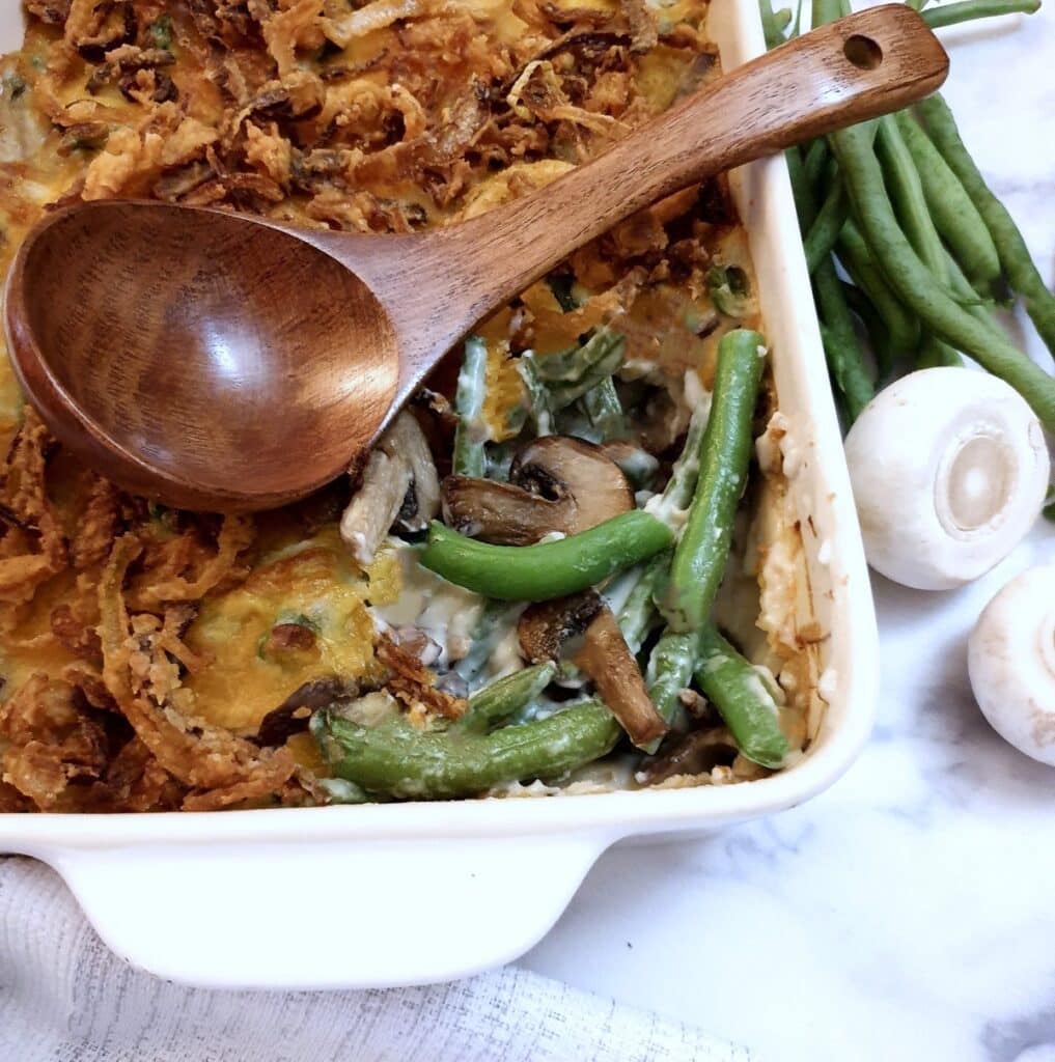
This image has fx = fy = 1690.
* **closer to camera (the mushroom cap at column 946, row 476 vs the dish handle at column 326, row 905):** the dish handle
* **3D dist the sliced mushroom at column 539, row 493 to the green bean at column 463, row 753:** 2.4 inches
* **point column 222, row 193 → the dish handle at column 326, row 905 length:** 6.1 inches
* **sensor-to-point column 570, row 427 distance:** 14.1 inches
* **the spoon bowl at column 203, row 352 distance from viewpoint:** 13.2 inches
* **depth reading for the crispy fried onion at column 171, row 701:** 12.5 inches
* **distance camera to the green bean at column 463, row 753:** 12.3 inches
* **3D distance between the mushroom cap at column 946, row 476 and the spoon bowl at column 203, row 352:** 6.1 inches
